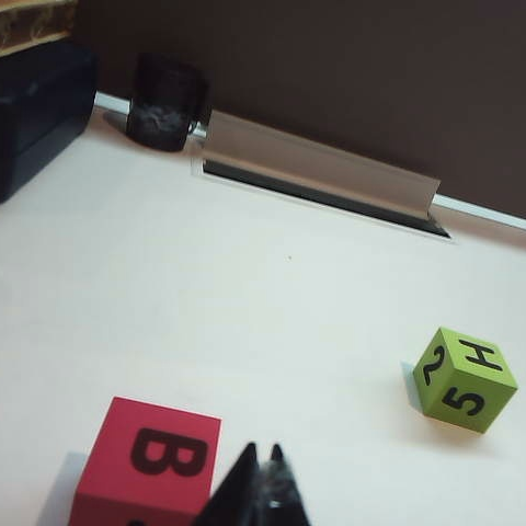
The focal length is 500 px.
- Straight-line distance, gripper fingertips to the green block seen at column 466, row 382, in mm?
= 292
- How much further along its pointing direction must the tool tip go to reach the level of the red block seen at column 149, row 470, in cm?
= 7.1
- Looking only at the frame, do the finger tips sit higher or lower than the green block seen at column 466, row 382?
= lower
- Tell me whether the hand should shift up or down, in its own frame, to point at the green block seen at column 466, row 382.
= down
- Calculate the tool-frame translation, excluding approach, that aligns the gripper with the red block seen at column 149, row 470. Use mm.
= left 57 / down 92
